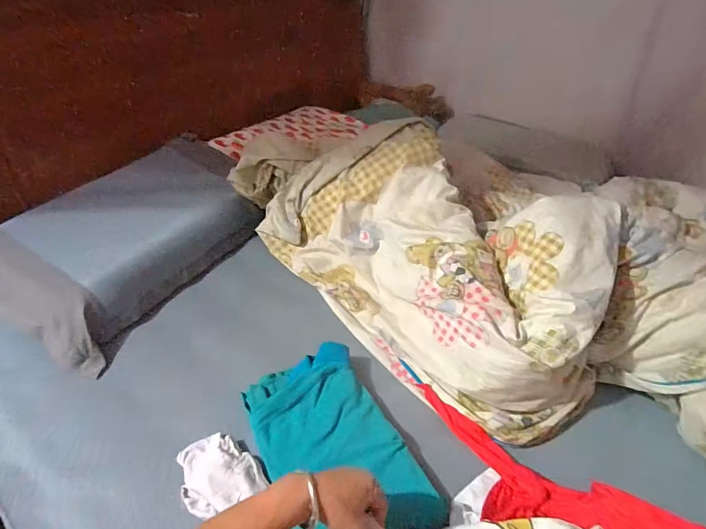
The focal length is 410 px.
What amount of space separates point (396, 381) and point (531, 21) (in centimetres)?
136.0

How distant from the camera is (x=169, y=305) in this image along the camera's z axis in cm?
82.8

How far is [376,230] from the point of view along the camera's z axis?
913 mm

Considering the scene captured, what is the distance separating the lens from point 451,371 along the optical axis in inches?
29.92

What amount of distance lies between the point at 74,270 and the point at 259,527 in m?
0.60

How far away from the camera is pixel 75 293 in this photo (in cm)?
69.7

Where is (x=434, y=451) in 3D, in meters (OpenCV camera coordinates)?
(0.132, 0.309, 0.695)

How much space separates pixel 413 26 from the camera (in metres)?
1.69

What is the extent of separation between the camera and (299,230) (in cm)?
95.4

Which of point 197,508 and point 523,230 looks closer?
point 197,508

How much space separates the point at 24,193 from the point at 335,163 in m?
0.77

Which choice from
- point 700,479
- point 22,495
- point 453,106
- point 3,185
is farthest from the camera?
point 453,106

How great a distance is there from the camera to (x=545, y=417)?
73.6cm

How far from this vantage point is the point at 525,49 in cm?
151.9

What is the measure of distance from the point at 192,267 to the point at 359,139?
1.592 ft

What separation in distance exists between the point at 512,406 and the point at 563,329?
15.6 cm

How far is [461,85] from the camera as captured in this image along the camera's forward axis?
5.579 feet

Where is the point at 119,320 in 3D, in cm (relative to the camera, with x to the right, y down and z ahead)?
(-44.1, 10.6, 73.2)

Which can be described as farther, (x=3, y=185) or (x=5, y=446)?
(x=3, y=185)

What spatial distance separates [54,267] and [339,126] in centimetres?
100.0

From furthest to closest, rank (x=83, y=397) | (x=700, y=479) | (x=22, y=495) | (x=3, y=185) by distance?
(x=3, y=185) > (x=700, y=479) > (x=83, y=397) > (x=22, y=495)

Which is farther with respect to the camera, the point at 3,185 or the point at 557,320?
the point at 3,185

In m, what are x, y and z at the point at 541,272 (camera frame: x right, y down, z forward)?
(0.328, 0.014, 0.762)
